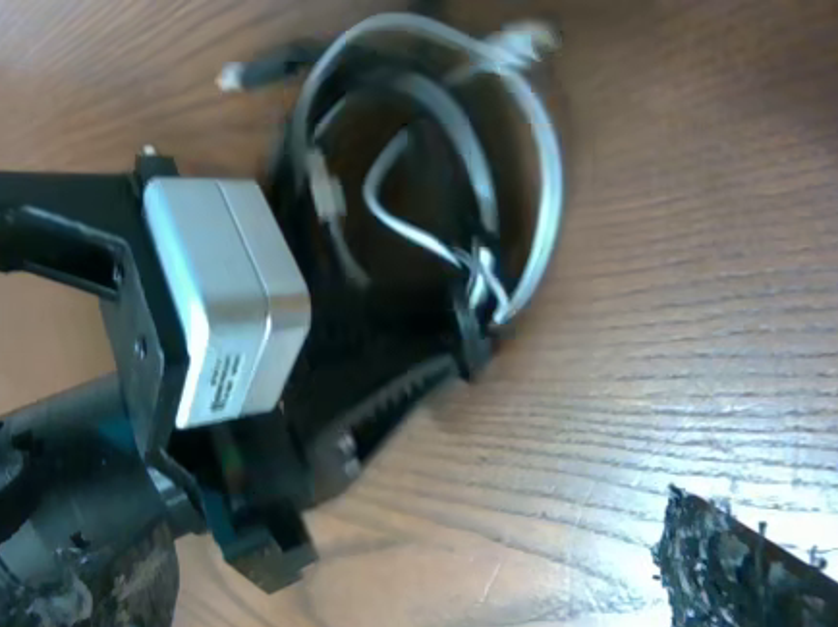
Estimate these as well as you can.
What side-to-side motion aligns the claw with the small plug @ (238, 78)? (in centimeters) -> Left by 8 centimeters
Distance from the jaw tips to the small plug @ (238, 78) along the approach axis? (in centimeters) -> 25 centimeters
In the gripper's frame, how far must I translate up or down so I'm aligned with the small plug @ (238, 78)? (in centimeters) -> Up by 6 centimeters
